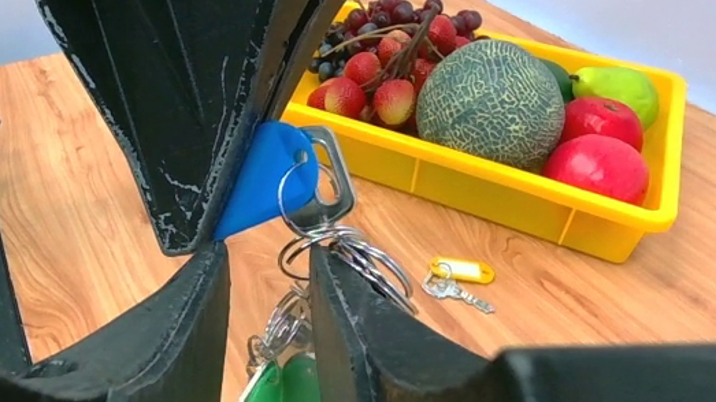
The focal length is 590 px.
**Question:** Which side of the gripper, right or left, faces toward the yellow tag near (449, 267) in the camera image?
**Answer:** Right.

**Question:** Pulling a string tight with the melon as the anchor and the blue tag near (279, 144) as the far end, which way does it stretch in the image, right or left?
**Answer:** Left.

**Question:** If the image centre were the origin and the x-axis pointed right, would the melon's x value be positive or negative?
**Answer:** Positive.

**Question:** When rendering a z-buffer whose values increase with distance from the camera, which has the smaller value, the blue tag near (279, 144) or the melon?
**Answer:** The blue tag.

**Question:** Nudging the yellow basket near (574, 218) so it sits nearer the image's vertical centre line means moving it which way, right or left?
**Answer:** Left.

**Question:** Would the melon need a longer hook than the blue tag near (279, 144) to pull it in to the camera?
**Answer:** Yes.

